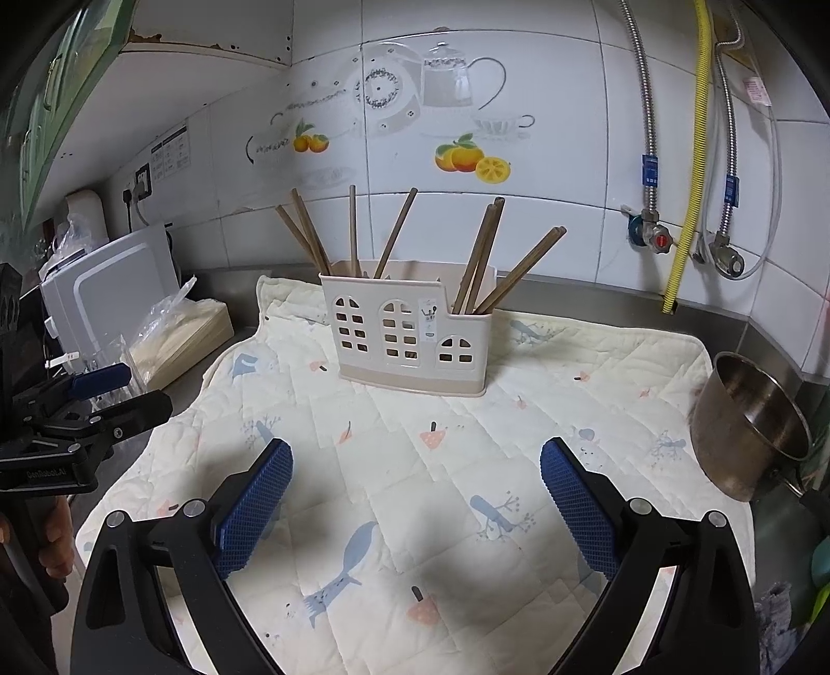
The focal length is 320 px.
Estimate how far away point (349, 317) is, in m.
0.36
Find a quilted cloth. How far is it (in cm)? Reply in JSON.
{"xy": [416, 544], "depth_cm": 22.0}
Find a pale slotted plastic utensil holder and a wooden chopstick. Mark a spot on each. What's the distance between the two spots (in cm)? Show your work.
Pale slotted plastic utensil holder: at (396, 331), depth ≈ 34.9 cm
Wooden chopstick: at (557, 233), depth ≈ 22.6 cm
Offset in the image plane ≈ 15.4 cm
Depth offset = 34.9 - 22.6 = 12.3 cm
Total distance = sqrt(offset in the image plane^2 + depth offset^2) = sqrt(15.4^2 + 12.3^2) = 19.7 cm
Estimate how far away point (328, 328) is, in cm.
49.6
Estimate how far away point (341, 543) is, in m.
0.22
